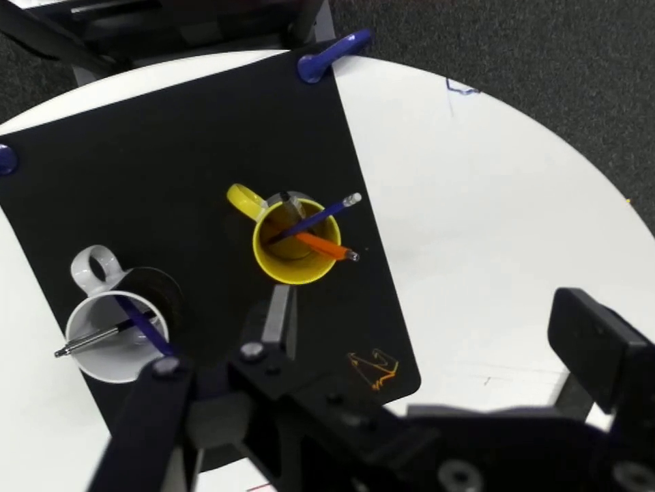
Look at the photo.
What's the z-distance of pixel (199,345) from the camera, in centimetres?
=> 55.2
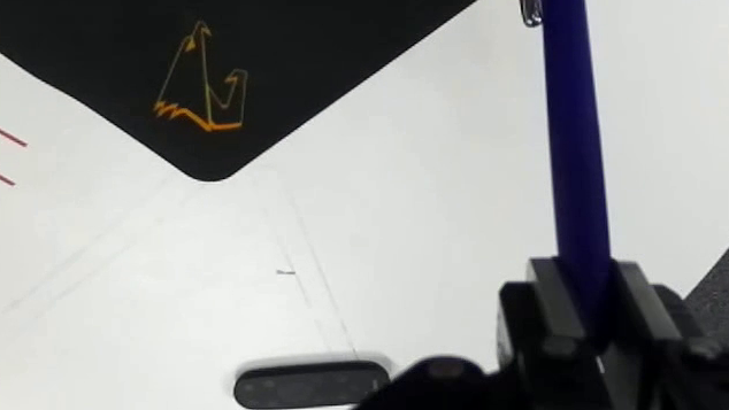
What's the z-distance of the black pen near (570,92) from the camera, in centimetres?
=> 18.1
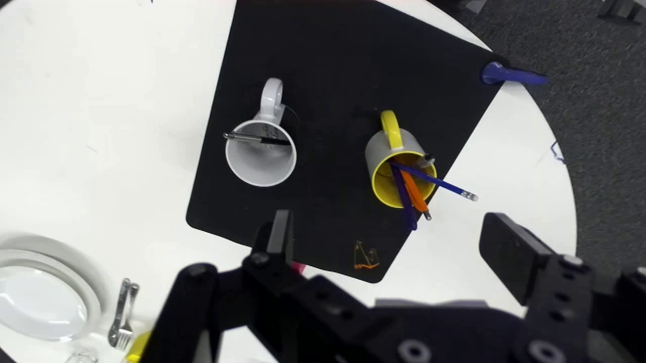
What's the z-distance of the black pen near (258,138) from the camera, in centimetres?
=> 46.7
